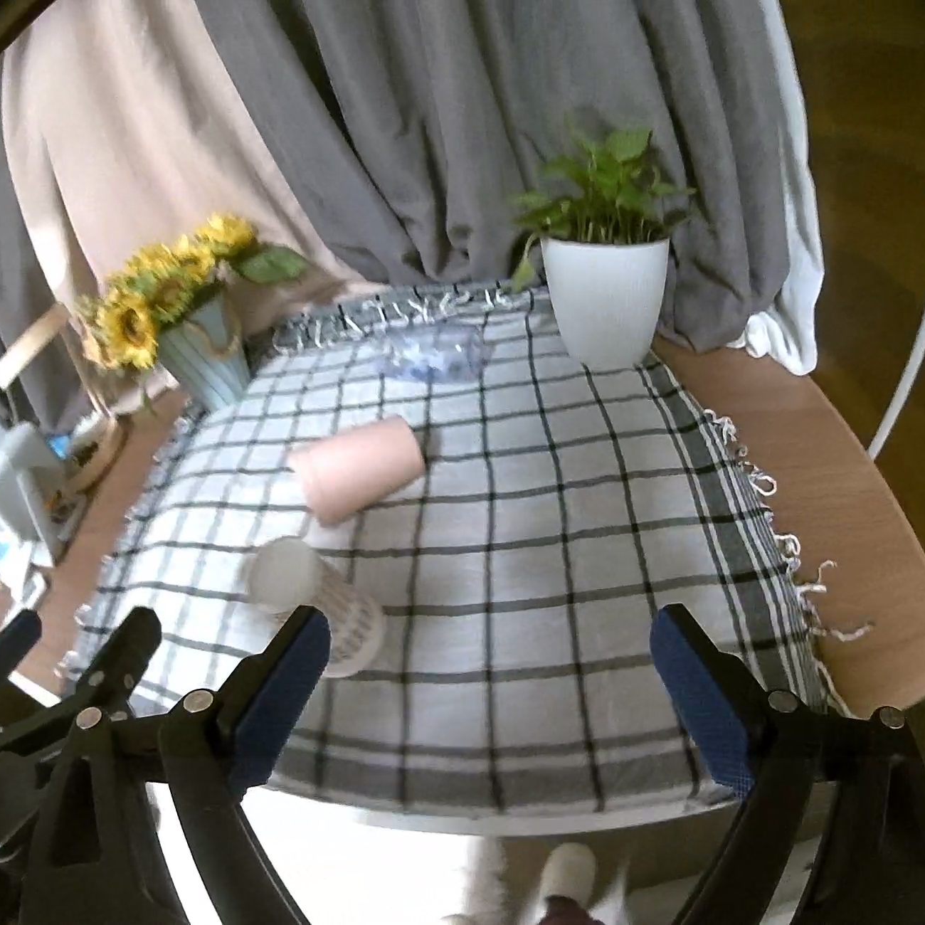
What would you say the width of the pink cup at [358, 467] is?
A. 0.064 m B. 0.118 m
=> A
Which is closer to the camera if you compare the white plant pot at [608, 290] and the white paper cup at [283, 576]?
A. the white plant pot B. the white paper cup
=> B
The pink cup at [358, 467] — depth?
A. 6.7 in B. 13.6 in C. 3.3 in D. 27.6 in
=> B
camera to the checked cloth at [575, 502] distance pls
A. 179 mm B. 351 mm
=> B
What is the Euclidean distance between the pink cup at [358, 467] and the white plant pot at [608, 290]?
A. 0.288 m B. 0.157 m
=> A
